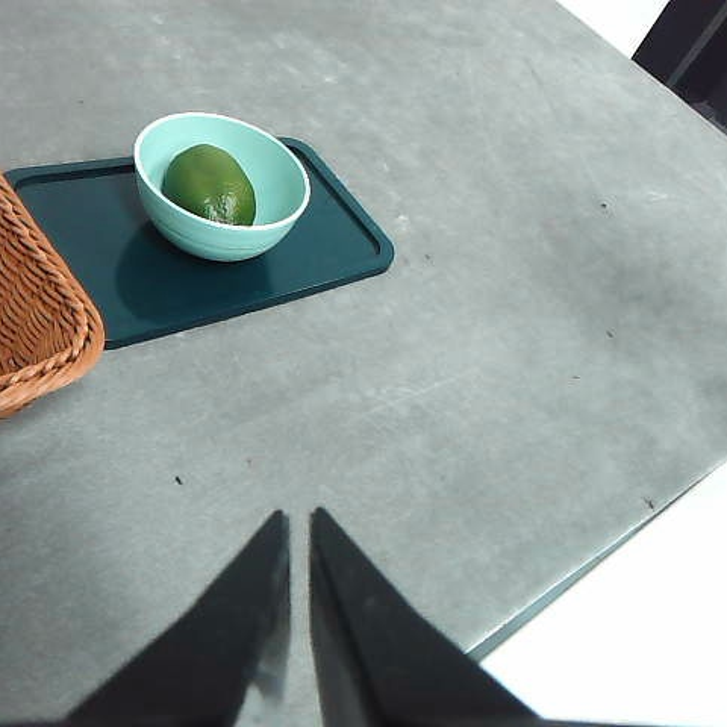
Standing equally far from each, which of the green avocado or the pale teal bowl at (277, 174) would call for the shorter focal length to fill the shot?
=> The pale teal bowl.
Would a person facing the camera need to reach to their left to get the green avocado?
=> No.
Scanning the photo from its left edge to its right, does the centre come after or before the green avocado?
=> After.
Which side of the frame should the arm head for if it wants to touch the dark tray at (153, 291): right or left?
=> Left.
